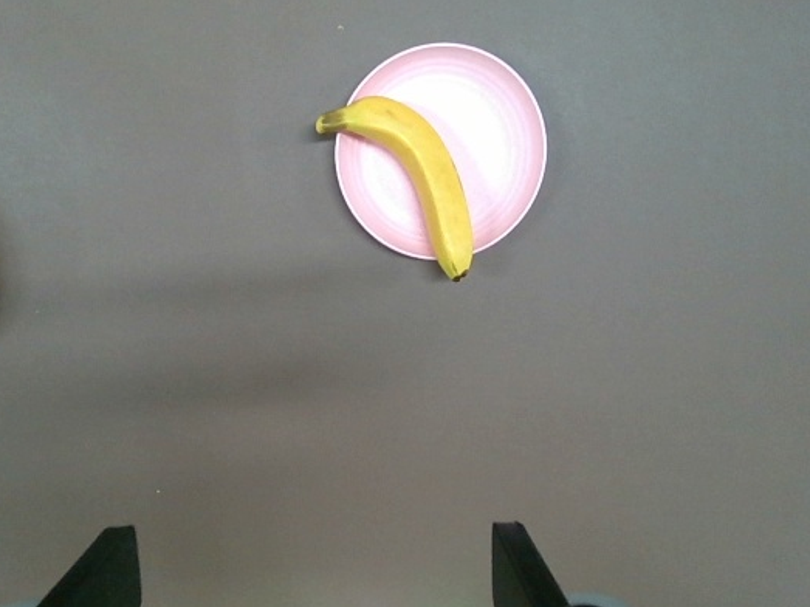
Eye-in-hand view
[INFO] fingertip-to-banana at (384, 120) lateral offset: Right 4.1 cm
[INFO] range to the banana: 53.2 cm
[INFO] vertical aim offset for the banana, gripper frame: Up 18.9 cm
